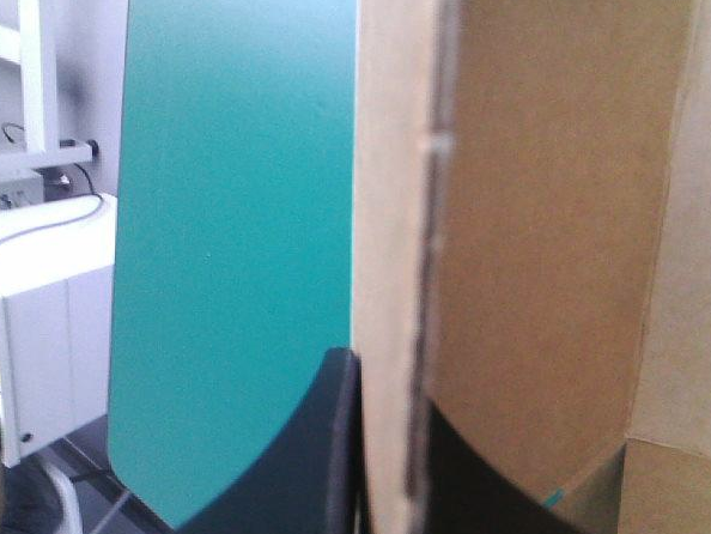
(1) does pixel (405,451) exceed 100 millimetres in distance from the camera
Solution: No.
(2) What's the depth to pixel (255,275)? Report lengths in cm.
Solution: Somewhere near 41.5 centimetres.
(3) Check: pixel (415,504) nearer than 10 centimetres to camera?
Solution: Yes.
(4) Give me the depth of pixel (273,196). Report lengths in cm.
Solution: Approximately 38.6 centimetres.
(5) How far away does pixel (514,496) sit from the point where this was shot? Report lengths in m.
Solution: It's about 0.070 metres away.
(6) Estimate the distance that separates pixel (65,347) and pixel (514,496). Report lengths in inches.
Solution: My estimate is 51.1 inches.
